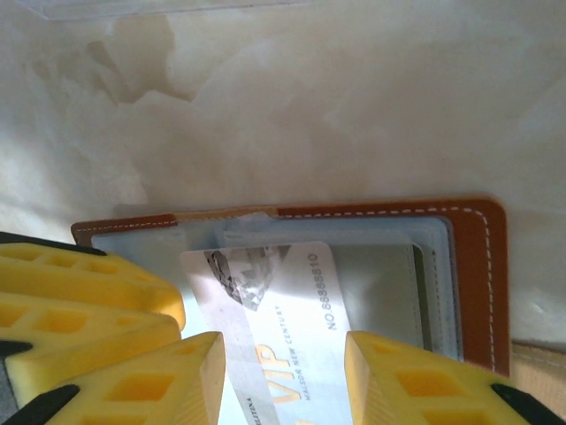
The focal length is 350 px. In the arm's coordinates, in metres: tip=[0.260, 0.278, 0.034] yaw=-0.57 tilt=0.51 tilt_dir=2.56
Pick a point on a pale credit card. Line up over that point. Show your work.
Pale credit card: at (270, 283)
Spot straight below the gripper: (309, 314)
Error right in the picture ≈ -0.013 m
Error up in the picture ≈ 0.007 m
Picture right, in the arm's axes = (cos(yaw), sin(yaw)) = (cos(-0.57), sin(-0.57)) = (0.842, -0.540)
Picture up, in the arm's axes = (-sin(yaw), cos(yaw)) = (0.540, 0.842)
Move = error right * picture right + error up * picture up = -0.013 * (0.842, -0.540) + 0.007 * (0.540, 0.842) = (-0.007, 0.013) m
New position = tip + move = (0.260, 0.278) + (-0.007, 0.013) = (0.253, 0.291) m
Distance to move = sqrt((-0.007)^2 + 0.013^2) = 0.015 m
Lined up before moving (within 0.02 m)? 0.015 < 0.02, so yes
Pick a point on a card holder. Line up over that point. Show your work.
Card holder: at (473, 266)
Spot straight below the gripper: (309, 314)
Error right in the picture ≈ 0.039 m
Error up in the picture ≈ 0.025 m
Picture right, in the arm's axes = (cos(yaw), sin(yaw)) = (cos(-0.57), sin(-0.57)) = (0.842, -0.540)
Picture up, in the arm's axes = (-sin(yaw), cos(yaw)) = (0.540, 0.842)
Move = error right * picture right + error up * picture up = 0.039 * (0.842, -0.540) + 0.025 * (0.540, 0.842) = (0.046, 0.000) m
New position = tip + move = (0.260, 0.278) + (0.046, 0.000) = (0.306, 0.278) m
Distance to move = sqrt(0.046^2 + 0.000^2) = 0.046 m
Lined up before moving (within 0.02 m)? 0.046 >= 0.02, so no
